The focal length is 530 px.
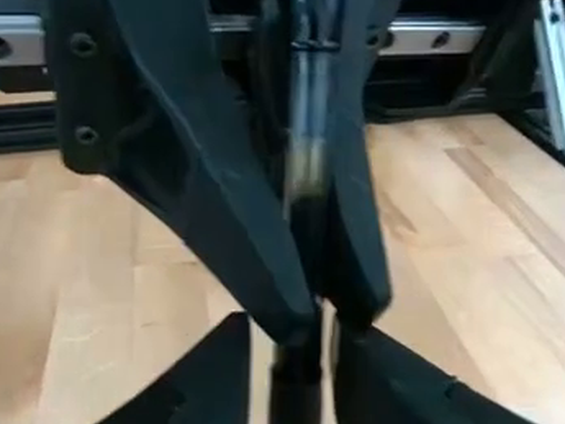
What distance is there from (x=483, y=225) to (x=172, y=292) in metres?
0.236

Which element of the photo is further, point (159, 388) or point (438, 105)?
point (438, 105)

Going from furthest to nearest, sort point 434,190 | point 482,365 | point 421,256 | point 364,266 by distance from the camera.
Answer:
1. point 434,190
2. point 421,256
3. point 482,365
4. point 364,266

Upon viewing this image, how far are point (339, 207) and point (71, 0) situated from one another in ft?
0.211

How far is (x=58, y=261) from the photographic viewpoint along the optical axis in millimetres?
356

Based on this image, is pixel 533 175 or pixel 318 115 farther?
pixel 533 175

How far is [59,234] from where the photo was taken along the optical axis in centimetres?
38.1

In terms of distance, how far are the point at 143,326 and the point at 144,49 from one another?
237mm

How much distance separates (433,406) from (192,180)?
6.1 centimetres

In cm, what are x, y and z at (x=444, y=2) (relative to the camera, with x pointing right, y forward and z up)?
(4.8, 16.7, 6.3)

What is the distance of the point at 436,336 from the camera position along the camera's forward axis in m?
0.311

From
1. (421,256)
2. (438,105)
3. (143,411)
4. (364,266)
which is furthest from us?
(421,256)

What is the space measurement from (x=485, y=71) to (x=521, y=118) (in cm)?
42.3

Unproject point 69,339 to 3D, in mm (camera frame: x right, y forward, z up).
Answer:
(-124, 297, -74)

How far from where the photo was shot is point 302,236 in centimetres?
10.2

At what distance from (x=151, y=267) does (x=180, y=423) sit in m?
0.304

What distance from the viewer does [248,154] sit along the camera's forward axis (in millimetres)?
101

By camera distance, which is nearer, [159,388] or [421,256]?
[159,388]

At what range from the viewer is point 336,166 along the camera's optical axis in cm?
10.5

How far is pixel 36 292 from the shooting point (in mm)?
329

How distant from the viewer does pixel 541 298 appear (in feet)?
1.122

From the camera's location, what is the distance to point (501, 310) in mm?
332

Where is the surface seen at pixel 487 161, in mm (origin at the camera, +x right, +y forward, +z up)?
(183, 494, 45)
